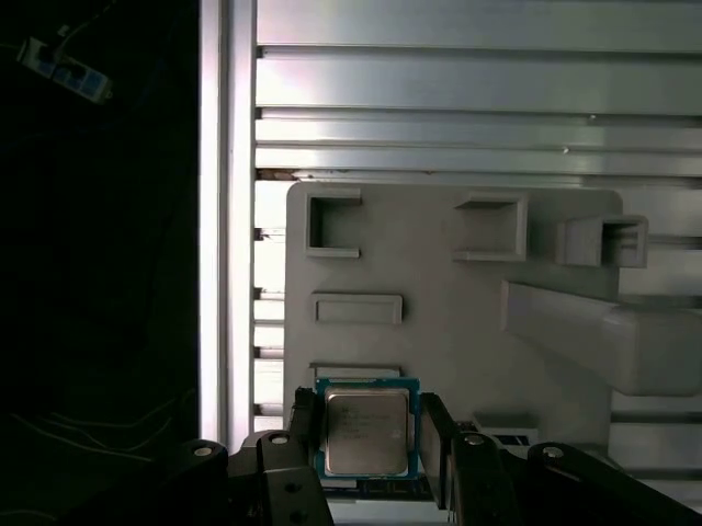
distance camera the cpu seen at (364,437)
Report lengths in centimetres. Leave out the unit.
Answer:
15.4
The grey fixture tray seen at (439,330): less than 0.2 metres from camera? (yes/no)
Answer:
no
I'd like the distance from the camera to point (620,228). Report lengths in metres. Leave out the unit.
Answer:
0.253
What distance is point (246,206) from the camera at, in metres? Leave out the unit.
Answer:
0.289
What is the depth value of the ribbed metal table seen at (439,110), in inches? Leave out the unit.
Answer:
11.2
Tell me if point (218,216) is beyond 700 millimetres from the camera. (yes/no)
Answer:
no
